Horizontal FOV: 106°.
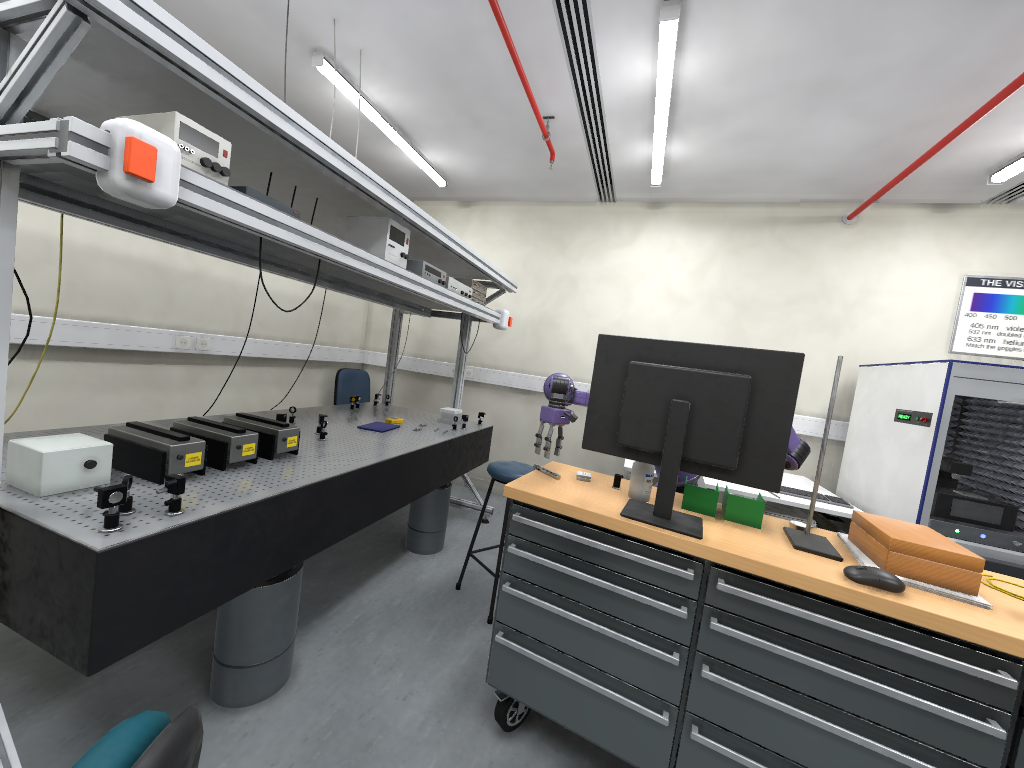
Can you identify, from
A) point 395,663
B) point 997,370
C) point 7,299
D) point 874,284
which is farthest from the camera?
point 874,284

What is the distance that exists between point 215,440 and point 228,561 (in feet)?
1.457

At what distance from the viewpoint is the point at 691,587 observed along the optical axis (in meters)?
1.039

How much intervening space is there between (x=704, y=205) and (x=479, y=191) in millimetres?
1896

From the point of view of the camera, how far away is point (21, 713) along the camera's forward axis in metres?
1.189

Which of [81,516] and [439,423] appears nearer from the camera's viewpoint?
[81,516]

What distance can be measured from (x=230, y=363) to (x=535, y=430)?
245.1cm

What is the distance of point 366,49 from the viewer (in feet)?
6.501

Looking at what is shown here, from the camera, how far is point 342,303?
12.380 feet

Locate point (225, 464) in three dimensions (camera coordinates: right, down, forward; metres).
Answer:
(-0.969, 0.272, 1.315)

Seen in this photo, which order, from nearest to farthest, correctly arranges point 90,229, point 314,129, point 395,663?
point 314,129 → point 395,663 → point 90,229

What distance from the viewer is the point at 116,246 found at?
84.48 inches

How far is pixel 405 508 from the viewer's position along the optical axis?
3083mm

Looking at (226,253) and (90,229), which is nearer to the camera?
(226,253)

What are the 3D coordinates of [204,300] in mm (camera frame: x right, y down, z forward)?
(-2062, -560, 2608)

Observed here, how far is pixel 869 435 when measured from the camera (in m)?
2.476

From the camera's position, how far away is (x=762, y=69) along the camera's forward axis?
176.7 centimetres

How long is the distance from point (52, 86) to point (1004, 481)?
14.543 ft

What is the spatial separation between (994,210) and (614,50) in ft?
9.357

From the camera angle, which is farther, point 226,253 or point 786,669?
point 226,253

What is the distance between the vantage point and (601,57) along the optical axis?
1826 millimetres

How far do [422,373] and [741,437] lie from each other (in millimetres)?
3259

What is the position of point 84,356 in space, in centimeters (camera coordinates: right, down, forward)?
(-229.8, -14.8, 209.0)
